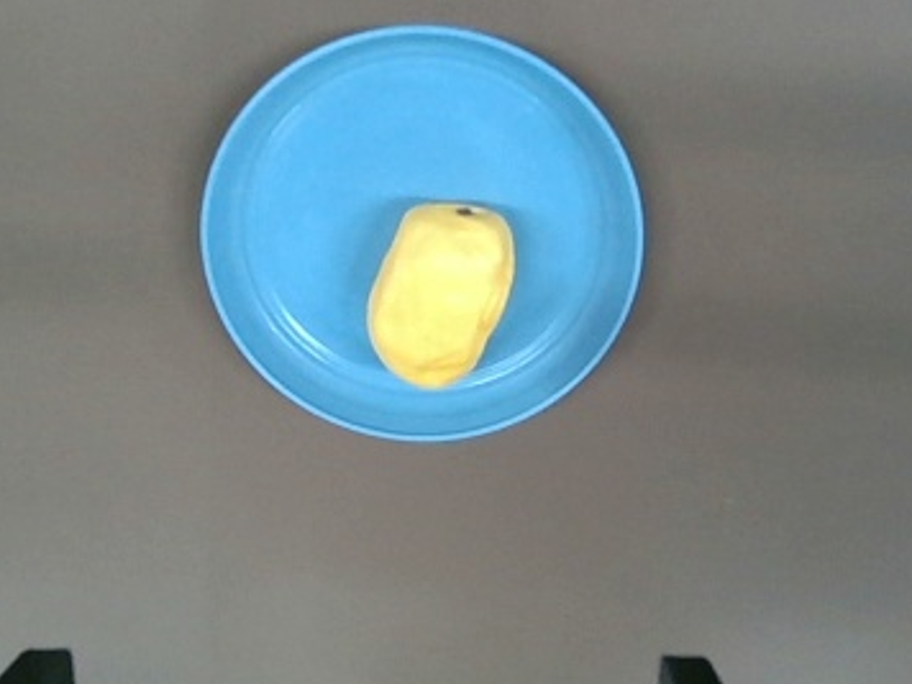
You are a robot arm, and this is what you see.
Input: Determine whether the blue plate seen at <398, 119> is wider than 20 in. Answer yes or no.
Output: No.
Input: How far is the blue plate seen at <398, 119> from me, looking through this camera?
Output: 43.6 cm.
